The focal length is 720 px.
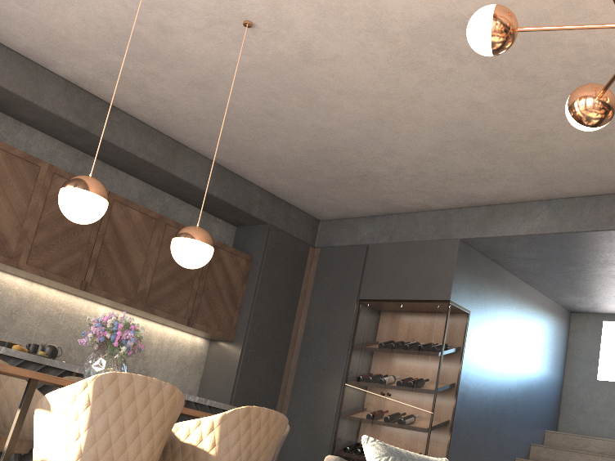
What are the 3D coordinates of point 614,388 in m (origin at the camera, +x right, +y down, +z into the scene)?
(3.14, 1.62, 7.46)

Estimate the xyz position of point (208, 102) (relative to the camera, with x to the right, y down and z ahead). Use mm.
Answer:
(-749, -967, 5507)

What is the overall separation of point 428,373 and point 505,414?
1237mm

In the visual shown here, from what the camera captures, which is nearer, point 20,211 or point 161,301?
point 20,211

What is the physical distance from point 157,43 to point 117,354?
2.29m

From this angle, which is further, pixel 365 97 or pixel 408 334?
pixel 408 334

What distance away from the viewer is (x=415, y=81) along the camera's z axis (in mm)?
4651

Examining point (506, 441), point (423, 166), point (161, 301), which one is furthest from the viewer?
point (506, 441)

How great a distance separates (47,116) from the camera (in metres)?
5.59

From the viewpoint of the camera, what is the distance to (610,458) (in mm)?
6690

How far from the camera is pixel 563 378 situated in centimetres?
782

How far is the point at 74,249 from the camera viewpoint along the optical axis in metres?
5.70

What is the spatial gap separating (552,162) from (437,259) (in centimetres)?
151

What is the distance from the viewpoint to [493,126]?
197 inches

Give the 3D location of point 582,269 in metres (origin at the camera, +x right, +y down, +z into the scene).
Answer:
(2.45, 0.35, 6.56)

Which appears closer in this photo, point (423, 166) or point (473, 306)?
point (423, 166)

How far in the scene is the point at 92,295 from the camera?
19.2 feet

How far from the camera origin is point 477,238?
20.7ft

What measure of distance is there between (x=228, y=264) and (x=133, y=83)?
82.6 inches

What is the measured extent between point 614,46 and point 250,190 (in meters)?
3.76

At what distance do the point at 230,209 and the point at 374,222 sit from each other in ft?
4.67

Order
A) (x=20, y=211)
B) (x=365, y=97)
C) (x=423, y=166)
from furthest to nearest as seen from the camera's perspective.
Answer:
(x=423, y=166) > (x=20, y=211) > (x=365, y=97)

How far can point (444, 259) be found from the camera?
6.46 m
